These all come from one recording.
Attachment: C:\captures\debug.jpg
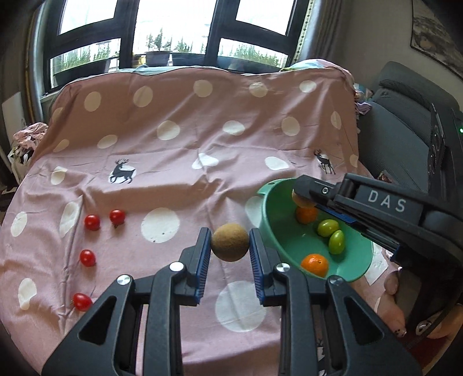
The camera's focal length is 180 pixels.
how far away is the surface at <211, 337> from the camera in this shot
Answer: 0.159m.
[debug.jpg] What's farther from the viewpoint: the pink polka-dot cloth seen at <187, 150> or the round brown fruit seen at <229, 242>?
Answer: The pink polka-dot cloth.
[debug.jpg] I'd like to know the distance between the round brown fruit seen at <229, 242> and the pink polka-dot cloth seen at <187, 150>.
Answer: 0.371m.
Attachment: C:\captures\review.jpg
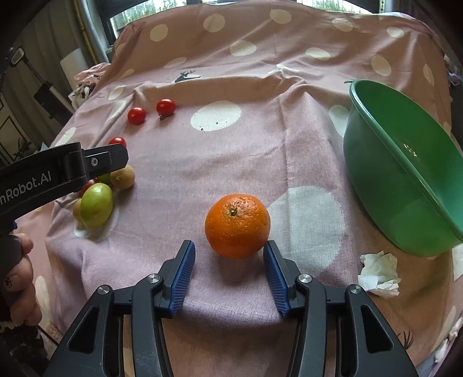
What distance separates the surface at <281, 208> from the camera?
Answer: 0.132m.
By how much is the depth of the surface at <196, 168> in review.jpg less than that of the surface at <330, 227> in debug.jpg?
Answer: 0.120m.
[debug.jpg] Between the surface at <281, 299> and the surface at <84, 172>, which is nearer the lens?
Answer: The surface at <281, 299>.
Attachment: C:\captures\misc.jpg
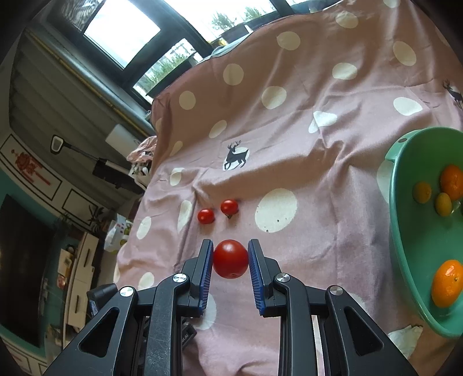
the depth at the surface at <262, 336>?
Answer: 0.161m.
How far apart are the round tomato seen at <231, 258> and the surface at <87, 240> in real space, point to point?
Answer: 2.218m.
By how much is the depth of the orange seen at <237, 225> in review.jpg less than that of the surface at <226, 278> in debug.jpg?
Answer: 0.118m.
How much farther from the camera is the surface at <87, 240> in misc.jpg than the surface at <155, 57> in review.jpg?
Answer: 1.121m.
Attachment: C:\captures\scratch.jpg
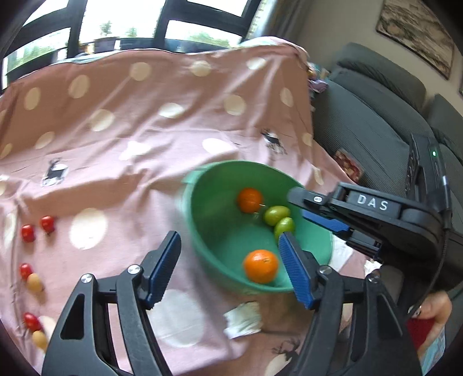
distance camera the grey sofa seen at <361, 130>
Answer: 0.540m.
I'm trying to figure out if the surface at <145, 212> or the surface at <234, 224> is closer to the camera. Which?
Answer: The surface at <145, 212>.
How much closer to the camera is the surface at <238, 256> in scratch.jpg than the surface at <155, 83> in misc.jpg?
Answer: 0.828m.
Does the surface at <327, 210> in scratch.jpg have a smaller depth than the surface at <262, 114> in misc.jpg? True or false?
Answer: True.
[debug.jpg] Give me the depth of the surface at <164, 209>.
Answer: 0.299m.
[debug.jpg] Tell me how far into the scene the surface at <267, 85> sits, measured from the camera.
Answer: 0.557m.
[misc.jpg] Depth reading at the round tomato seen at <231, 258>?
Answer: 0.105m.
